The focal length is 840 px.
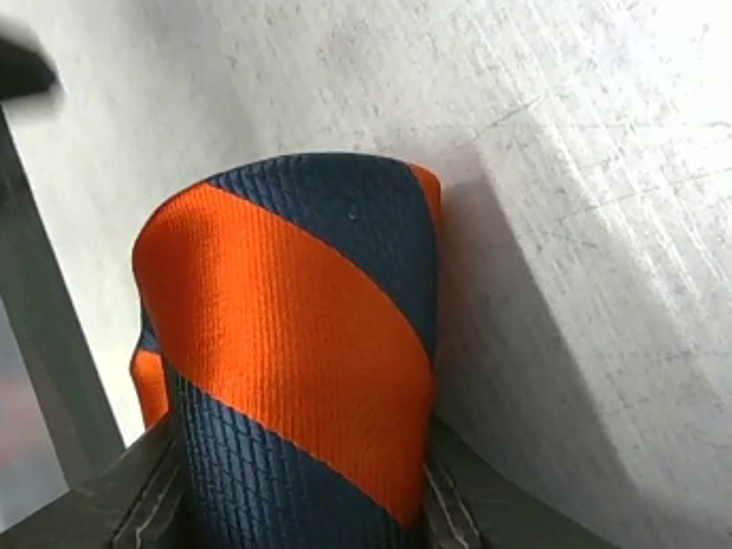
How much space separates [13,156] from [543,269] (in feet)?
0.996

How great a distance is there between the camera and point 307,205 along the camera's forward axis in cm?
10.7

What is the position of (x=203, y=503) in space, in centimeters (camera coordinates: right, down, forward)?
(-2.0, 2.9, 10.3)

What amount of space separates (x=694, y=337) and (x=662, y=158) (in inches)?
0.84

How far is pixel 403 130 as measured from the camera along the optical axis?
0.446 ft

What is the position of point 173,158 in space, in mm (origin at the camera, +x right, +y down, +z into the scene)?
(-50, -30, 215)

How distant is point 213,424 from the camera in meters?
0.103

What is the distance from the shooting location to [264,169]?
0.110 metres

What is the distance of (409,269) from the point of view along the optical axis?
0.113 metres

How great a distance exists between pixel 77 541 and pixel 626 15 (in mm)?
83

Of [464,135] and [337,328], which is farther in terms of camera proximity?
[464,135]

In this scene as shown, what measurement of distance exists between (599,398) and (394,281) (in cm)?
3.2

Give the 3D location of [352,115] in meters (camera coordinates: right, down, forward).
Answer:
(-0.003, -0.027, 0.147)

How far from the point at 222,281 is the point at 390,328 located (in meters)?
0.022

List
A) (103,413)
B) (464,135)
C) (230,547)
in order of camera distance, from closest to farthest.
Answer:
(230,547) < (464,135) < (103,413)

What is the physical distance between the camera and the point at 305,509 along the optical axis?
10.1 cm

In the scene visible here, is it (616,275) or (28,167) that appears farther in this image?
(28,167)

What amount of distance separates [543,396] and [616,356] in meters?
0.016

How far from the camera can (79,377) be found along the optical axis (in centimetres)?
36.1

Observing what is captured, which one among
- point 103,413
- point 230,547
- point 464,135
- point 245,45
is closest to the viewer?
point 230,547

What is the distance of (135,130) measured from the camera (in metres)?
0.233

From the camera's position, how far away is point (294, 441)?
101 millimetres
